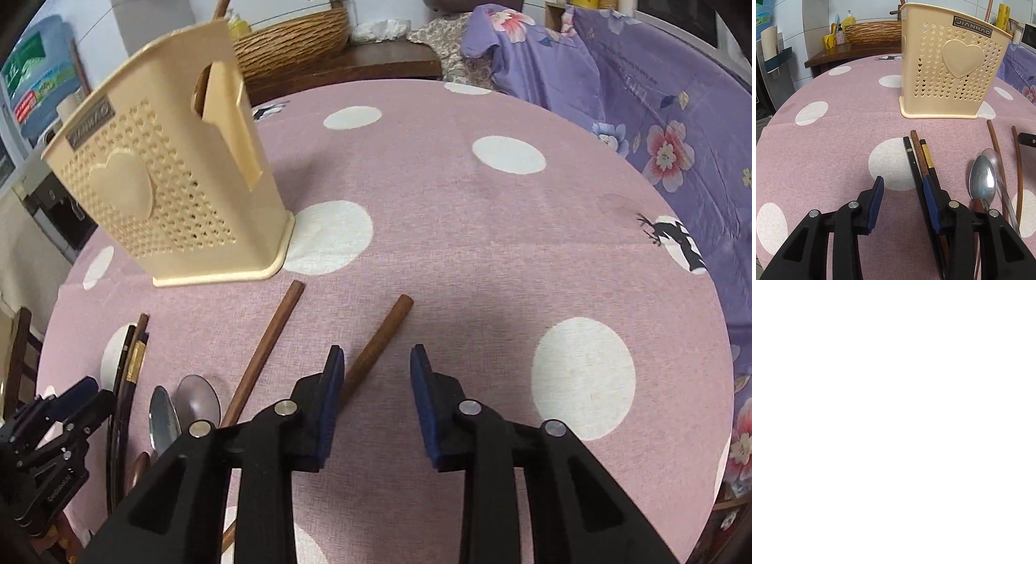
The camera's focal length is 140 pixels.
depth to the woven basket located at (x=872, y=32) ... 0.505 m.
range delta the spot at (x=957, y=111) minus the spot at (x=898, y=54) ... -0.261 m.
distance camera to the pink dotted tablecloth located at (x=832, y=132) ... 0.178 m.
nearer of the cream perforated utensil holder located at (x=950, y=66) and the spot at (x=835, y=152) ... The cream perforated utensil holder located at (x=950, y=66).
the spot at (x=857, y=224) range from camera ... 0.065 m.
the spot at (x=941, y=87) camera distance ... 0.162 m.
